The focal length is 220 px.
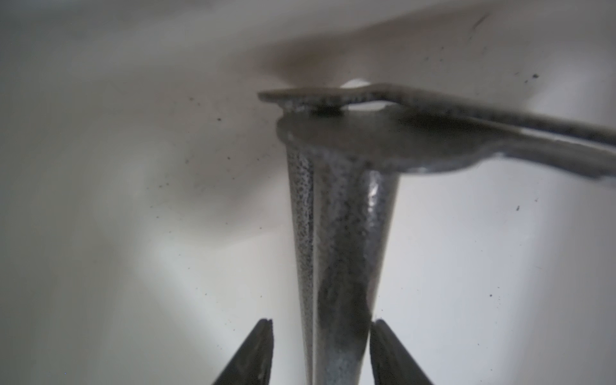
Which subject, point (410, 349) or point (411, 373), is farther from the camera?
point (410, 349)

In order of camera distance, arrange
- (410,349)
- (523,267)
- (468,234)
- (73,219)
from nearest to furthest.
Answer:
1. (73,219)
2. (468,234)
3. (523,267)
4. (410,349)

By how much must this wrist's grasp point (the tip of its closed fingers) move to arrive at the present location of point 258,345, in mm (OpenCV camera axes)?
(-19, -3, -20)

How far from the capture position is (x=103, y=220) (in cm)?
10.9

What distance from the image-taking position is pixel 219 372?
17.3cm

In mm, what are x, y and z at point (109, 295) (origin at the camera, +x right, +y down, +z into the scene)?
(-123, 55, 130)

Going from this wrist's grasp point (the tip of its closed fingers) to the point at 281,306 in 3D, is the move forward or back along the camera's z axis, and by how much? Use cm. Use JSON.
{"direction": "forward", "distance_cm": 4.8}

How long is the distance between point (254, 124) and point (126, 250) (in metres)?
0.098

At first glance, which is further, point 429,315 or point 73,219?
point 429,315

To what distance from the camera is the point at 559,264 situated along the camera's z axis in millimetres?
155

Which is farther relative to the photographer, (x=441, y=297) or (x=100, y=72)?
(x=441, y=297)

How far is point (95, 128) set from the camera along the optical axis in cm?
9.1

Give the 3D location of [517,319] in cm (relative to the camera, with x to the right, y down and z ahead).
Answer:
(17.1, 9.4, 17.9)

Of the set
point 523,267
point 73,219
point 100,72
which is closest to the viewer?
point 100,72

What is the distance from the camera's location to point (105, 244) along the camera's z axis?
115mm

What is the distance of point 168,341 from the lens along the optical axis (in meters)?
0.152

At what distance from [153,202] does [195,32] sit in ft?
0.245

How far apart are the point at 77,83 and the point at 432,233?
0.590ft

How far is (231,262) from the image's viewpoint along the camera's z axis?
0.124m

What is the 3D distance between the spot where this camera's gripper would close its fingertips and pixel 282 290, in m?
0.047

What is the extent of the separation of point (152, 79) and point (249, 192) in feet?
0.187

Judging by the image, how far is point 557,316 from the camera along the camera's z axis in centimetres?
18.5

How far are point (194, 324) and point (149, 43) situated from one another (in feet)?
0.496

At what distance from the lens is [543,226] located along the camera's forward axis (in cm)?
13.7

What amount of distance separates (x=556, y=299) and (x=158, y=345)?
30.9 centimetres

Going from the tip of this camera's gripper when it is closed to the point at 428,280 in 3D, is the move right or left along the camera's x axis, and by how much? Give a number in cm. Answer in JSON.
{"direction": "right", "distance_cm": 7.8}

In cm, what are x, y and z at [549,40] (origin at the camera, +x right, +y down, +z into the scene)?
(10.2, -6.5, 9.3)
